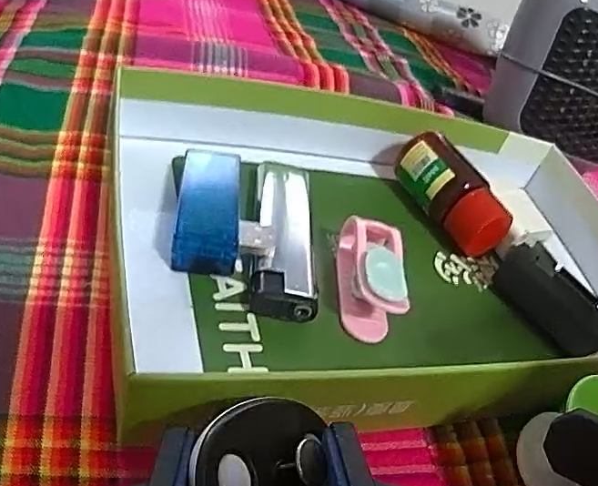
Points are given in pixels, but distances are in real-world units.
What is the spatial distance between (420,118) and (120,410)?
20.1cm

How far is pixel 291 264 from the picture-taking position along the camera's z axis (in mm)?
190

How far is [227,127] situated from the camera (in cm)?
24.2

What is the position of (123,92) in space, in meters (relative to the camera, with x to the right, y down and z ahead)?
(-0.071, -0.063, 0.217)

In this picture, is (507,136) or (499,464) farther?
(507,136)

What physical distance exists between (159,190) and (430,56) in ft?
1.099

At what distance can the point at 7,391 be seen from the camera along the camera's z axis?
135 millimetres

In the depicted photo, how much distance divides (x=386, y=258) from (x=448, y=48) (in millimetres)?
386

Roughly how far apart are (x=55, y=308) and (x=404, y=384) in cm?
10.6

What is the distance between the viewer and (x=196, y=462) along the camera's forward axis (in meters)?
0.101

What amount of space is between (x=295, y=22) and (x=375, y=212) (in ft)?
0.790

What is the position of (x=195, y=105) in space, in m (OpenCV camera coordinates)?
(-0.043, -0.059, 0.230)

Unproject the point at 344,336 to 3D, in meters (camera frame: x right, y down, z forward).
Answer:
(0.016, 0.031, 0.187)

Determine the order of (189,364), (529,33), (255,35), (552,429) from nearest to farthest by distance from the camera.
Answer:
(552,429) < (189,364) < (529,33) < (255,35)

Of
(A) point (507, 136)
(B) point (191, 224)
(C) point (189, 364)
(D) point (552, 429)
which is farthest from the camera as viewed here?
(A) point (507, 136)

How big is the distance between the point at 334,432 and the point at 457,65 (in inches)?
17.35

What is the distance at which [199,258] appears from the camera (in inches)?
7.13

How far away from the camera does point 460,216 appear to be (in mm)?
234

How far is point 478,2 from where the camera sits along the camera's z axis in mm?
706

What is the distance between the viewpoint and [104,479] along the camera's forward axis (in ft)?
0.416

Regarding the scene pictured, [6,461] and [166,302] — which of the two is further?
[166,302]

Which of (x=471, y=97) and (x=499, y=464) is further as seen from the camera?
(x=471, y=97)

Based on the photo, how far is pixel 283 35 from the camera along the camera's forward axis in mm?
388
